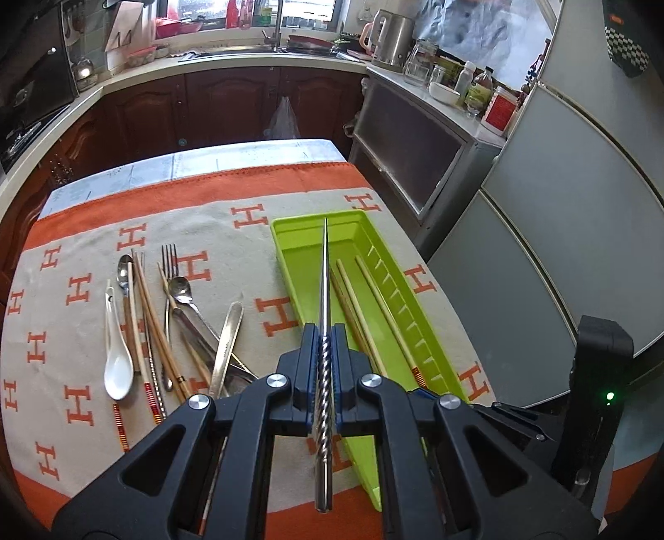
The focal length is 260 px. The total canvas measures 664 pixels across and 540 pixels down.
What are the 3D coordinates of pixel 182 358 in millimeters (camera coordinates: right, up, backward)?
(-139, -94, -207)

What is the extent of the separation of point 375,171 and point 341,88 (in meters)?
0.40

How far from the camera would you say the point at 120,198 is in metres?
0.31

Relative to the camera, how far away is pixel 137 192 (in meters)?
0.33

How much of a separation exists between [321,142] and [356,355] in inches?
19.90

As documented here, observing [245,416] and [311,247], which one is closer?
[245,416]

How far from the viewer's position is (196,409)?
6.1cm

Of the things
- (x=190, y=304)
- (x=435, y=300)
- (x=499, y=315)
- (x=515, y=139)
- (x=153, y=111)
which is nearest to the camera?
(x=190, y=304)

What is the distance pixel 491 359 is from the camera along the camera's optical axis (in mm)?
552

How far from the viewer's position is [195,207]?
32.6 centimetres

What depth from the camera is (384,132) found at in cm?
86.5

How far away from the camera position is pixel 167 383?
188 millimetres

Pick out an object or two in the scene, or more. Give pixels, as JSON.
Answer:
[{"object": "metal chopstick", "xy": [325, 290]}]

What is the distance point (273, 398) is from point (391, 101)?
3.220 feet

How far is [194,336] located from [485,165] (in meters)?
0.75

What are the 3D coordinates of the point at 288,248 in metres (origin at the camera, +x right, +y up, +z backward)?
(-0.045, 0.016, -0.308)

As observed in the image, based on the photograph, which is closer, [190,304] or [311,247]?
[190,304]

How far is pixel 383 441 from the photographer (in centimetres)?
5.4
